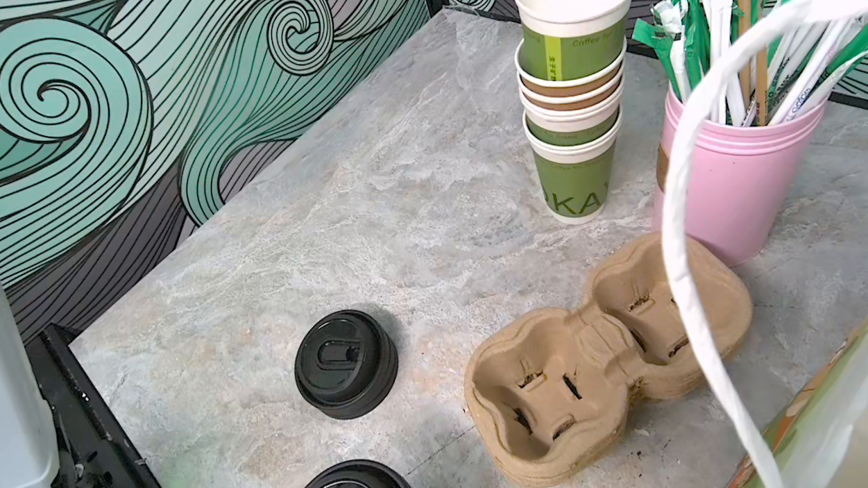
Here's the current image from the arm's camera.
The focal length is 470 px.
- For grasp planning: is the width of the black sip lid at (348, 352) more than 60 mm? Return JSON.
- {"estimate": true}
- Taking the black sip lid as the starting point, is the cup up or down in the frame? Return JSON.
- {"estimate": "up"}
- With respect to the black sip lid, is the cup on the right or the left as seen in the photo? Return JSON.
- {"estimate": "right"}
